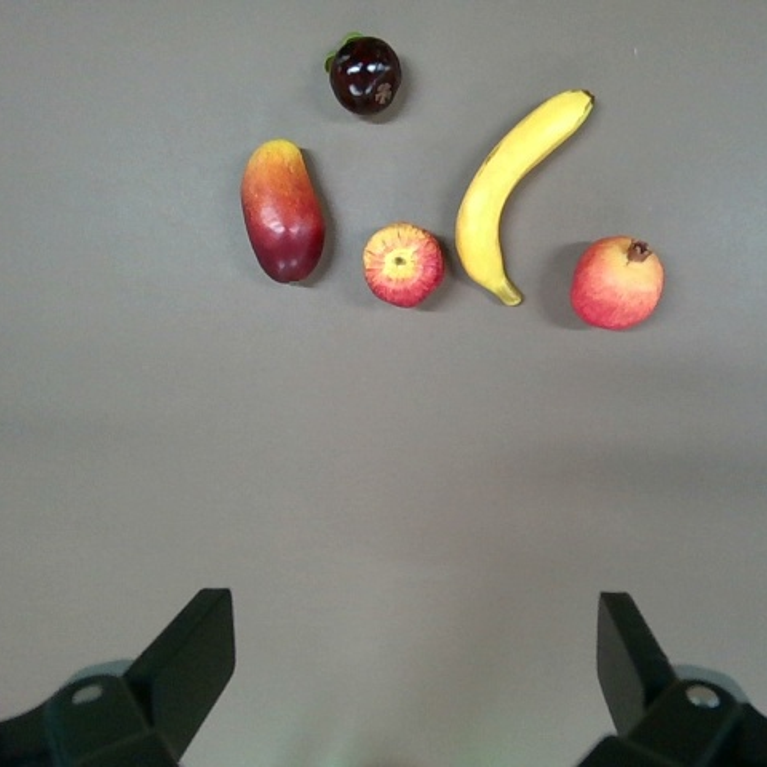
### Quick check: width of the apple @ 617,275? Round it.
7 cm

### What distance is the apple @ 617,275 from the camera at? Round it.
50 cm

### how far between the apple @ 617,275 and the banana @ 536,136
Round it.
14 cm

